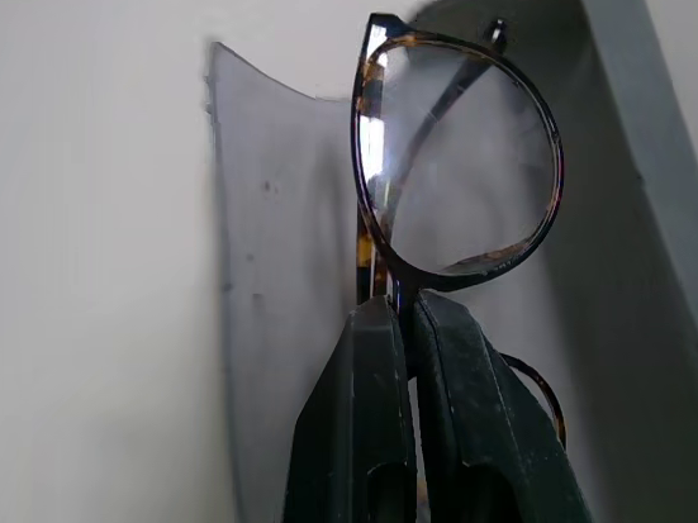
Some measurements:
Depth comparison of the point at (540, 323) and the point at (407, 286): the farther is the point at (540, 323).
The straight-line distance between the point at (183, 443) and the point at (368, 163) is 0.12m.
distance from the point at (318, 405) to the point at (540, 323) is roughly 0.09m
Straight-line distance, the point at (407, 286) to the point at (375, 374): 0.03m.
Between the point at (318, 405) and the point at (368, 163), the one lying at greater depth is the point at (368, 163).
